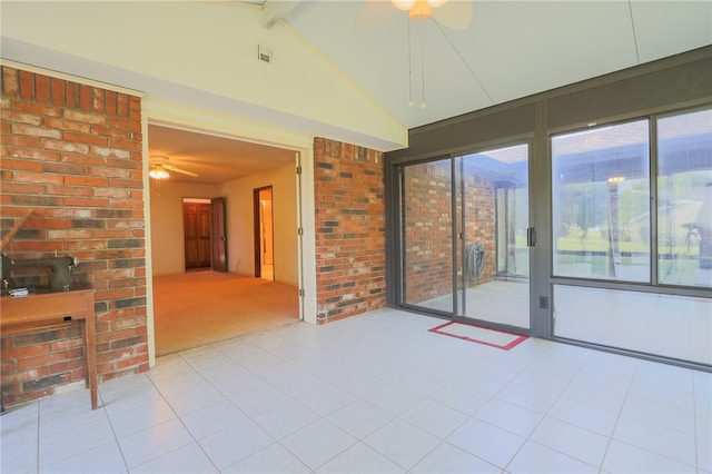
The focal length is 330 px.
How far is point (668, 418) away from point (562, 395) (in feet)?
1.73

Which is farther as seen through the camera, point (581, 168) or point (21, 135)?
point (581, 168)

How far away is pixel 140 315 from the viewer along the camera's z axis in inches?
103

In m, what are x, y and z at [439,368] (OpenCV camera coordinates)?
(0.68, 1.07, 2.65)

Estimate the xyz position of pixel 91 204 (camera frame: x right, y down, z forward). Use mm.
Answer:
(-1932, -240, 2391)

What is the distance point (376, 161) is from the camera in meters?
4.55

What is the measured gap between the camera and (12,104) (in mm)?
2102

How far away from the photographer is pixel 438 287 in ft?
14.7

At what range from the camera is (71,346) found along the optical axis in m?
2.33

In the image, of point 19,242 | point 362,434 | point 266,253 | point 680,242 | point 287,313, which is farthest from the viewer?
point 266,253

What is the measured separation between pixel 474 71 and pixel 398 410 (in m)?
2.97

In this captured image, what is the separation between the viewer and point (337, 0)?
8.44 ft

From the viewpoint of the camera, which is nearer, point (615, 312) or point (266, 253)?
point (615, 312)

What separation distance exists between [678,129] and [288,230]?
5.72 meters

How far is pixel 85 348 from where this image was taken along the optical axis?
2.36 meters

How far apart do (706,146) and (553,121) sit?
1101mm

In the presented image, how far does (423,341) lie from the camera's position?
331cm

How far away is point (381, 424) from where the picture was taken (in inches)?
75.0

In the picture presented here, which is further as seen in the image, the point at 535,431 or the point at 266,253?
the point at 266,253

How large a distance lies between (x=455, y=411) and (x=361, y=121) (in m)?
3.00

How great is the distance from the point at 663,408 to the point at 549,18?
9.13ft

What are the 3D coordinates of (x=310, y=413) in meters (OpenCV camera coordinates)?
(-0.28, 1.10, 2.03)

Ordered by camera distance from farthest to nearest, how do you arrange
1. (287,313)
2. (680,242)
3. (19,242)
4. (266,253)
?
(266,253) → (287,313) → (680,242) → (19,242)
